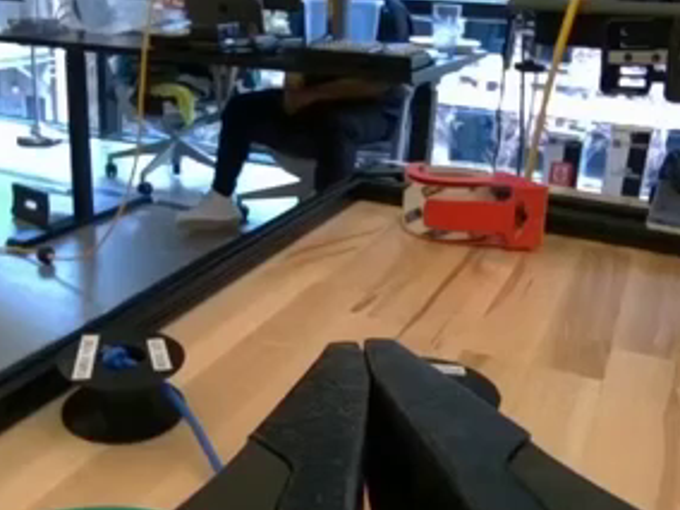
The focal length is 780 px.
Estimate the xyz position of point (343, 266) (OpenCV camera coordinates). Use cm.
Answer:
(0.1, 1.0, 65.8)

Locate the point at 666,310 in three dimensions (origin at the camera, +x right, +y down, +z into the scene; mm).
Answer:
(247, 42, 612)

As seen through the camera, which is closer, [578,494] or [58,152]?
[578,494]

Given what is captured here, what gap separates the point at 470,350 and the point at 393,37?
225.7 cm

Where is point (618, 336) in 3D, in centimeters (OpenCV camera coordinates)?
(19.5, 5.7, 56.6)

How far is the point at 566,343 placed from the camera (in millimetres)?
548

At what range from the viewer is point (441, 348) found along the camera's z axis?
1.743 ft

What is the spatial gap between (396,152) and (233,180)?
78.1cm

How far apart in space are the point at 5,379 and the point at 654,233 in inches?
22.78

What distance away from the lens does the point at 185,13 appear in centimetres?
271.2

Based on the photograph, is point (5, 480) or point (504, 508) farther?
point (5, 480)

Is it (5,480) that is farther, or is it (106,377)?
(106,377)

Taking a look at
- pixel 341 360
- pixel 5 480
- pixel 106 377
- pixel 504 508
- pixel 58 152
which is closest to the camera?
pixel 504 508

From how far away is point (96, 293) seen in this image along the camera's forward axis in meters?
2.590

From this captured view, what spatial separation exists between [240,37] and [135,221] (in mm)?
1175

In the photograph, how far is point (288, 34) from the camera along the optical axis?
8.188 ft

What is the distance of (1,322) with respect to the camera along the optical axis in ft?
7.663

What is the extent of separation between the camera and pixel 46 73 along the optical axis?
4197 mm

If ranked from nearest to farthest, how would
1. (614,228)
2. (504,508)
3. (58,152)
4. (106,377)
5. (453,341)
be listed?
1. (504,508)
2. (106,377)
3. (453,341)
4. (614,228)
5. (58,152)

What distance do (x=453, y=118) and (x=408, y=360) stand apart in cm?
288.2

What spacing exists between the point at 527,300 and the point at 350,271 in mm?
141

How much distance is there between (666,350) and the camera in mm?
550

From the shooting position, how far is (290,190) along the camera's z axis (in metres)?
3.413
